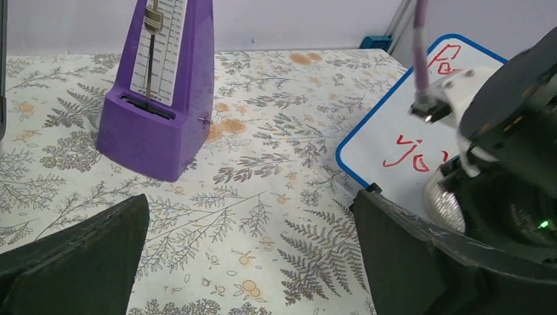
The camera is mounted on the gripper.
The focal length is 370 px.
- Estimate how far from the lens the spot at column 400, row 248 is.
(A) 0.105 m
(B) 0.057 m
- (A) 0.105 m
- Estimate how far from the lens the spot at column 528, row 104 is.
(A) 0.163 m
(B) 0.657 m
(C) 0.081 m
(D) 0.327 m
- (A) 0.163 m
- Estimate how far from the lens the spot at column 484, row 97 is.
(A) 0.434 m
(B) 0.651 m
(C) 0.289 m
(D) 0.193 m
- (D) 0.193 m
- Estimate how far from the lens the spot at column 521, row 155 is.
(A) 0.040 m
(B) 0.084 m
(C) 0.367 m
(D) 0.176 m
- (D) 0.176 m
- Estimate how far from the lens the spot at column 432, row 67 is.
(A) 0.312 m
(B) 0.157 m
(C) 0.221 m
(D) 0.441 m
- (D) 0.441 m
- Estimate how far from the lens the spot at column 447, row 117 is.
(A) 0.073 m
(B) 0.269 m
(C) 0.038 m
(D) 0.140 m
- (B) 0.269 m
